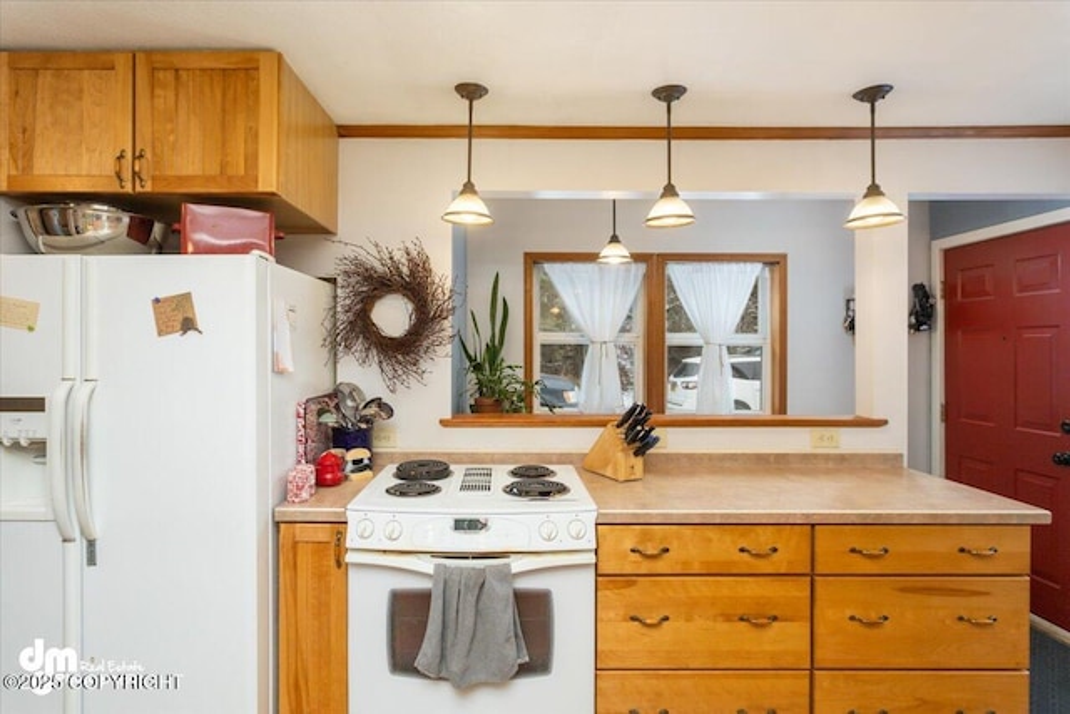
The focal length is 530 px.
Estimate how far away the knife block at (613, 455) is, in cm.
211.3
